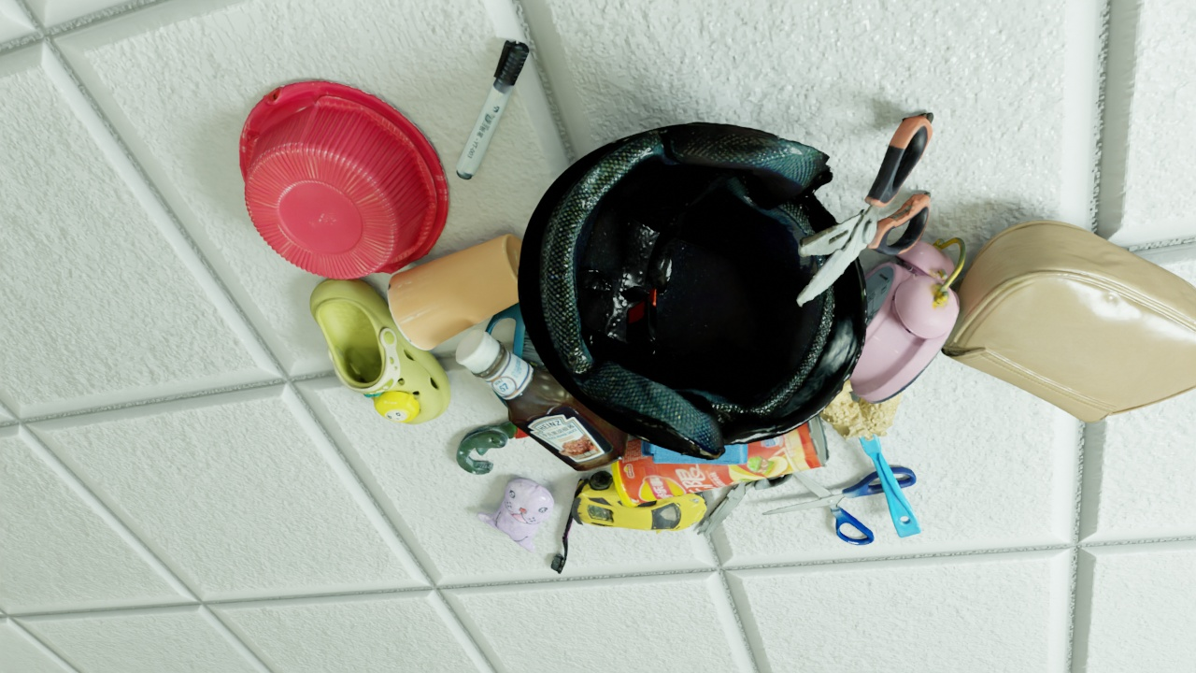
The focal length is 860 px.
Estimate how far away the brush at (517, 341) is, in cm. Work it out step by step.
Opposite edges: (512, 305), (539, 370)
Actual size across the view ~ 6.9 cm
Size in the image = sqrt((539 - 512)**2 + (370 - 305)**2) = 70 px
Depth = focal length * actual size / size in the image = 860 * 6.9 / 70 = 84.8 cm
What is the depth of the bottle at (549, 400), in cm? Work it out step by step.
Opposite edges: (460, 343), (611, 462)
Actual size across the view ~ 18.2 cm
Size in the image = sqrt((611 - 460)**2 + (462 - 343)**2) = 192 px
Depth = focal length * actual size / size in the image = 860 * 18.2 / 192 = 81.5 cm
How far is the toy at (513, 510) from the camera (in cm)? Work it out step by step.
Opposite edges: (478, 513), (532, 549)
Actual size across the view ~ 7.7 cm
Size in the image = sqrt((532 - 478)**2 + (549 - 513)**2) = 65 px
Depth = focal length * actual size / size in the image = 860 * 7.7 / 65 = 101.9 cm
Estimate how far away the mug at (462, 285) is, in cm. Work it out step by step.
Opposite edges: (389, 308), (519, 260)
Actual size across the view ~ 12.8 cm
Size in the image = sqrt((519 - 389)**2 + (308 - 260)**2) = 139 px
Depth = focal length * actual size / size in the image = 860 * 12.8 / 139 = 79.2 cm
